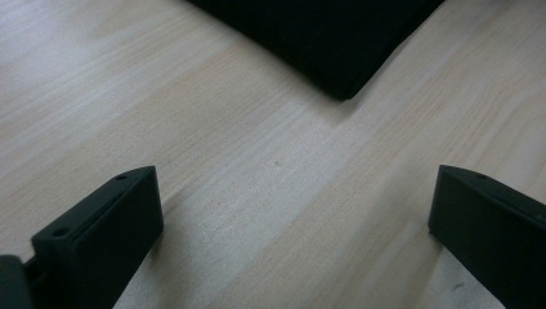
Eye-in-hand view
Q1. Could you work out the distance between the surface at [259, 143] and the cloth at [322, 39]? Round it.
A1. Roughly 7 cm.

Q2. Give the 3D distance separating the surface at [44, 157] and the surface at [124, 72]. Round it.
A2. Somewhere around 5 cm.

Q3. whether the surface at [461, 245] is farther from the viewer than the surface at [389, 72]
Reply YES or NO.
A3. NO.

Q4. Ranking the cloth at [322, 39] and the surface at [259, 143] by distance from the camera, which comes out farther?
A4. I think the cloth at [322, 39].

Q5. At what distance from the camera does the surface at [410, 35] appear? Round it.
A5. I'd say 15 cm.

